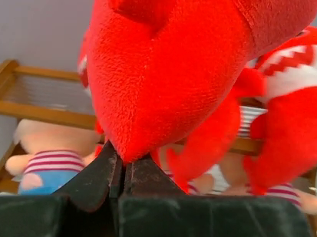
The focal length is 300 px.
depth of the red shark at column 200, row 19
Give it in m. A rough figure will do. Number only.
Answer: 0.10
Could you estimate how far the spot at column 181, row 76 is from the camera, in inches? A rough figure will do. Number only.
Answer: 4
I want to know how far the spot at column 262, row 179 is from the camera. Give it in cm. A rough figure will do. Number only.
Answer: 33
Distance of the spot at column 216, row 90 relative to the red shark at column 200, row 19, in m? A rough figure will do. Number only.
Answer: 0.03
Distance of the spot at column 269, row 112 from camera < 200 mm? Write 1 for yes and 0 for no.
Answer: 0
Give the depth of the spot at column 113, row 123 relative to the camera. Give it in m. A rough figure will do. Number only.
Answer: 0.11
